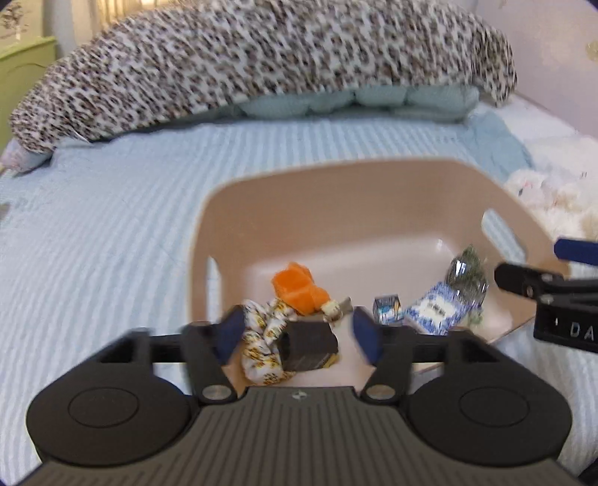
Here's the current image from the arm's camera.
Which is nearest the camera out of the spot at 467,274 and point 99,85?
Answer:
spot at 467,274
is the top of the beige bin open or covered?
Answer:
open
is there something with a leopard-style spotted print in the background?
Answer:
yes, there's a long spotted fabric item at the back.
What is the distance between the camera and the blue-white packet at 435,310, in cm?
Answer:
23.9
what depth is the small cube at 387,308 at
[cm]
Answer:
25.3
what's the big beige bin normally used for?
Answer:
it's used for storing or carrying things.
